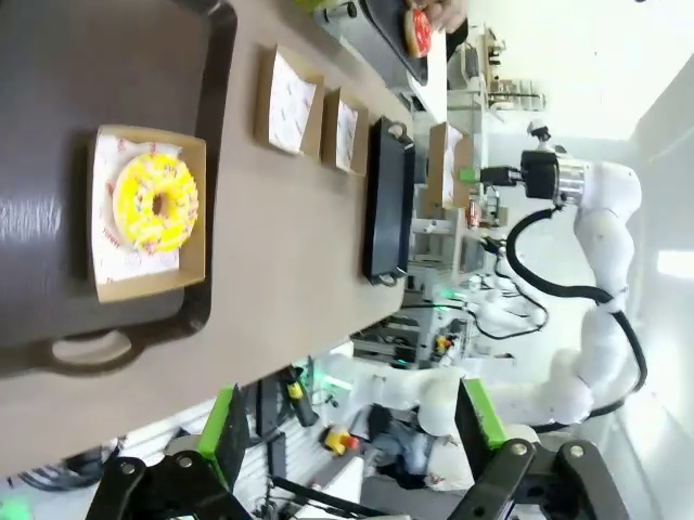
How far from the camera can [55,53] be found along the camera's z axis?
0.229 meters

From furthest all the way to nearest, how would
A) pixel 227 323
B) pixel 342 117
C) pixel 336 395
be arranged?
pixel 336 395 → pixel 342 117 → pixel 227 323

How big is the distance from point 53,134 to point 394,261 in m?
0.883

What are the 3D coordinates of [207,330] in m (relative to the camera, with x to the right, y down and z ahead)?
(-0.167, 0.079, 0.448)

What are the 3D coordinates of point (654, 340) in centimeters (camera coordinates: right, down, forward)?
(274.0, 67.1, 268.8)

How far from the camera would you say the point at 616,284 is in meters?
0.558

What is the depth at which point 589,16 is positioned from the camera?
11.443 ft

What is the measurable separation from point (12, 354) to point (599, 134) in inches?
200.56

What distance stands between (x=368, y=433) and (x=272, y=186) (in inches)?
93.26

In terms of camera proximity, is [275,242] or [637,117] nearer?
[275,242]

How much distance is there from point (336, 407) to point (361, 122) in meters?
0.761

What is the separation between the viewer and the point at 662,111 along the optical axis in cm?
265.9

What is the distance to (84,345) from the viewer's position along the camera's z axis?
29.1 cm

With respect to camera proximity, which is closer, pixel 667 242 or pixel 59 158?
pixel 59 158

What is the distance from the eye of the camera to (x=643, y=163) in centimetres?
327.7

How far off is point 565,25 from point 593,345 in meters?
4.927

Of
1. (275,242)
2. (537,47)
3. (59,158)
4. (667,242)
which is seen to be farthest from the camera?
(537,47)

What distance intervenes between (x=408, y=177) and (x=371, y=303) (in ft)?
1.270

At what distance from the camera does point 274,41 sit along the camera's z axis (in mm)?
504

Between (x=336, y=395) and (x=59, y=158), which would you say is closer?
(x=59, y=158)

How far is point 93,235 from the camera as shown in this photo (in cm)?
27.0

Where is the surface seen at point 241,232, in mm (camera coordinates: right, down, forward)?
(-135, -42, 492)

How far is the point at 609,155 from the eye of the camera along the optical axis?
3.762 metres
